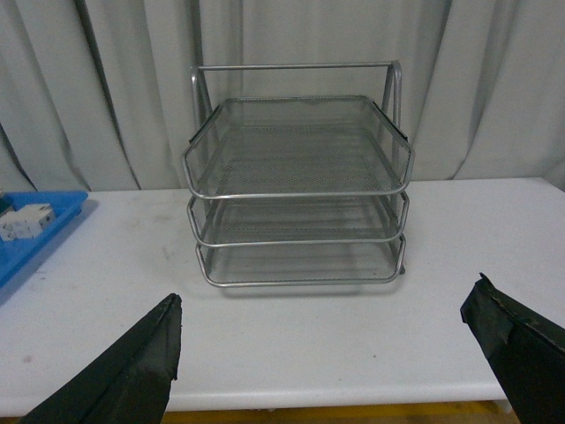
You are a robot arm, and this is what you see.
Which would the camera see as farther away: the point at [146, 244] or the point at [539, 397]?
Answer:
The point at [146, 244]
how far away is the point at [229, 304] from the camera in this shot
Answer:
46.5 centimeters
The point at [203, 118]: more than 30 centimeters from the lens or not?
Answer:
Yes
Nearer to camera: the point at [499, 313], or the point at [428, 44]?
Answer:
The point at [499, 313]
